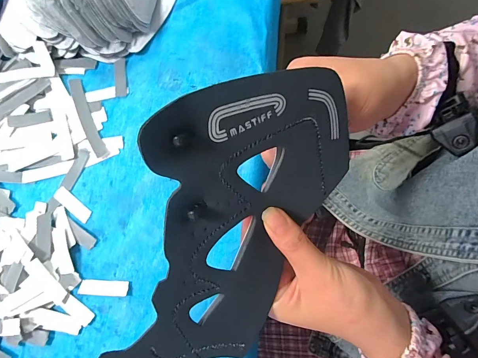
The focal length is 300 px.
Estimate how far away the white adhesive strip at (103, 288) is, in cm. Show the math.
Opposite edges: (79, 286), (129, 289)
True size ≈ 4.7 cm
Size in pixels = sqrt((129 - 79)^2 + (289 - 286)^2) = 50 px
Distance = focal length * true size / size in pixels = 300 * 4.7 / 50 = 28.2 cm
